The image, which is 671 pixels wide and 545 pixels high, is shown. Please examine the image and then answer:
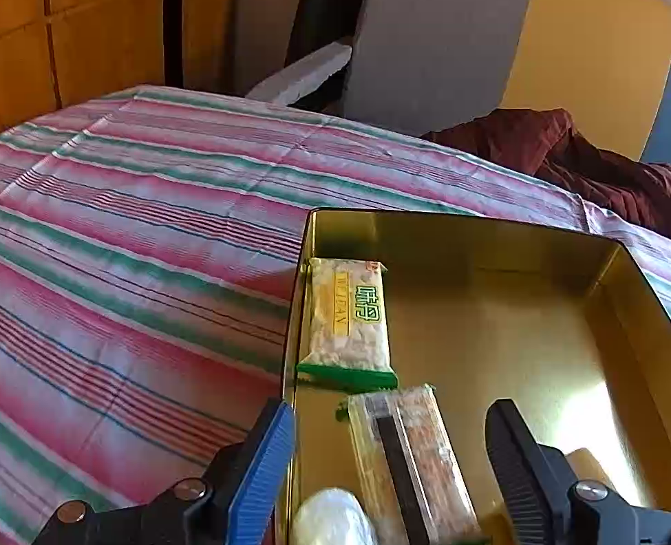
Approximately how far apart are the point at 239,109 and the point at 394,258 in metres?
0.368

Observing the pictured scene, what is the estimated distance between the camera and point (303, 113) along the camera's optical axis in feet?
1.853

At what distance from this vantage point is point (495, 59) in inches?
32.81

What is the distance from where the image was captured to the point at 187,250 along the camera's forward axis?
1.144ft

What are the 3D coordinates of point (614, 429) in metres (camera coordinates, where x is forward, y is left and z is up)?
(0.238, -0.196, -0.111)

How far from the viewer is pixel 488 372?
0.898 ft

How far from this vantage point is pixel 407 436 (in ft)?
0.693

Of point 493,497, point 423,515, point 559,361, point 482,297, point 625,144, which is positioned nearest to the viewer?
point 423,515

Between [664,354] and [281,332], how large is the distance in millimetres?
288

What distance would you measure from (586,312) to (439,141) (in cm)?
36.7

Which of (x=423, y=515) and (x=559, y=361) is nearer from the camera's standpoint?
(x=423, y=515)

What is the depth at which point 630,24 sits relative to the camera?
0.680 m

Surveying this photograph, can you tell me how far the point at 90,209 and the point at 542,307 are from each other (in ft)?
1.455

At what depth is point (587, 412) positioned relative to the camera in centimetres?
25.0

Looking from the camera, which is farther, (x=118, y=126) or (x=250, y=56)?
(x=250, y=56)

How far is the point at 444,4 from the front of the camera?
0.816 meters

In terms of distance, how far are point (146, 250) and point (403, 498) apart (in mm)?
288

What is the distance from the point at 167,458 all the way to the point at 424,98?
3.078 ft

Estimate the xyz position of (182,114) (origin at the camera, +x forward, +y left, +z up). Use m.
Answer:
(0.552, 0.224, 0.225)

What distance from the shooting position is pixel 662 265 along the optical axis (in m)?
0.386

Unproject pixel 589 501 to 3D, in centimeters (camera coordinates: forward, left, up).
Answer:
(6.2, -4.8, -4.4)

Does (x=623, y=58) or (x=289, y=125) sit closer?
(x=289, y=125)

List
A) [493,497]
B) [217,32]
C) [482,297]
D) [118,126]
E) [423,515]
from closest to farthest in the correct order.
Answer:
[423,515], [493,497], [482,297], [118,126], [217,32]
